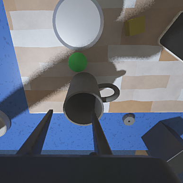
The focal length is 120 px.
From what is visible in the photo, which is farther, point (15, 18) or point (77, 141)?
point (77, 141)

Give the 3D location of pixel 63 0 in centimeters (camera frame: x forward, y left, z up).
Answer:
(11.0, 2.7, 8.6)

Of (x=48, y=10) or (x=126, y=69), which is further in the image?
(x=126, y=69)

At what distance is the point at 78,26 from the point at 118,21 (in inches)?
6.06

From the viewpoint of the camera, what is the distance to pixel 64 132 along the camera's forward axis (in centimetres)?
34.7

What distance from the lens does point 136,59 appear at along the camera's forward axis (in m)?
0.271

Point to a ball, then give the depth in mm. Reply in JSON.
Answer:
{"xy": [77, 62], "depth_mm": 227}

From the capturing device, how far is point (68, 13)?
11.4 centimetres

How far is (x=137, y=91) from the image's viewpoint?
30.4cm

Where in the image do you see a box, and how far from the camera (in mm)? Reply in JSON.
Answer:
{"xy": [169, 147], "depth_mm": 287}

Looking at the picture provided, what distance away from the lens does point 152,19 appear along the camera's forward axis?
241mm

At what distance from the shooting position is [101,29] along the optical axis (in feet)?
0.407

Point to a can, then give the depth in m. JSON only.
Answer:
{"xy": [78, 23], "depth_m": 0.118}

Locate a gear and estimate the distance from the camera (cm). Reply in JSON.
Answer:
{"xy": [128, 119], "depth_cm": 32.2}

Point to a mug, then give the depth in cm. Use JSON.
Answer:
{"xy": [86, 101], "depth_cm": 27.7}

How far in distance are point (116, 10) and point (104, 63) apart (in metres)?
0.102

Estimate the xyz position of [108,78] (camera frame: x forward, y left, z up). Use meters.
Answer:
(0.285, -0.040, 0.031)

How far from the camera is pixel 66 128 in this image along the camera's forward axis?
0.342 m

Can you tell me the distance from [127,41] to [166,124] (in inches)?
10.23

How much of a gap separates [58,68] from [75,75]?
0.040 meters

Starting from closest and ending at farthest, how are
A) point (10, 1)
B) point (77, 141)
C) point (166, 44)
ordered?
point (10, 1), point (166, 44), point (77, 141)

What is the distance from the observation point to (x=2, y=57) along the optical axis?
25.2cm

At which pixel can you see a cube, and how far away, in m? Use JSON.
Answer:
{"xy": [134, 26], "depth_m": 0.220}
